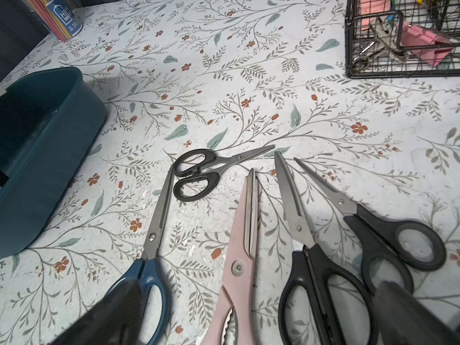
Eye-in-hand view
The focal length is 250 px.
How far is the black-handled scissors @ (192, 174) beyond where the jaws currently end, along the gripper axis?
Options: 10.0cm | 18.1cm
18.1cm
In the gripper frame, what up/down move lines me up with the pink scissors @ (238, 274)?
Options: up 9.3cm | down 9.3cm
down 9.3cm
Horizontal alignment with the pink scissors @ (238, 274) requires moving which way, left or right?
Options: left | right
left
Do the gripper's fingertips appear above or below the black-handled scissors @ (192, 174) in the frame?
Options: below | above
below
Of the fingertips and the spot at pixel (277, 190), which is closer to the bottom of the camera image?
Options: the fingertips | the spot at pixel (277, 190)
the fingertips
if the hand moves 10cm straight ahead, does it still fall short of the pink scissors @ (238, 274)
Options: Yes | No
No
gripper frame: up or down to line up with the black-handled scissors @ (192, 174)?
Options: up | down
down
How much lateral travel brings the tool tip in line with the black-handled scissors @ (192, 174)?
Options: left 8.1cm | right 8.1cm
left 8.1cm
